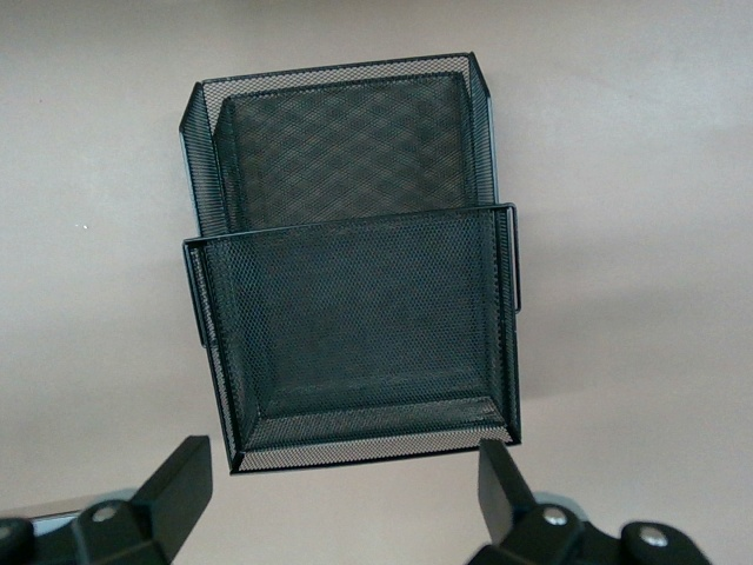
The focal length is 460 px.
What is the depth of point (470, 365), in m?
0.503
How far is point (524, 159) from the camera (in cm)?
47.9
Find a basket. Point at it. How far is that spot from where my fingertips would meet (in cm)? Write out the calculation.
Where the fingertips would meet: pixel (349, 450), depth: about 16.4 cm
Basket: pixel (359, 336), depth: about 49.9 cm
Forward = object depth - fingertip depth = 49.9 - 16.4 = 33.5 cm
Right of the fingertips: about -1.1 cm
Down from the fingertips: about -0.3 cm
Distance = sqrt(forward^2 + right^2 + down^2) = sqrt(33.5^2 + (-1.1)^2 + (-0.3)^2) = 33.5 cm
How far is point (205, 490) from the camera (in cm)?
14.4
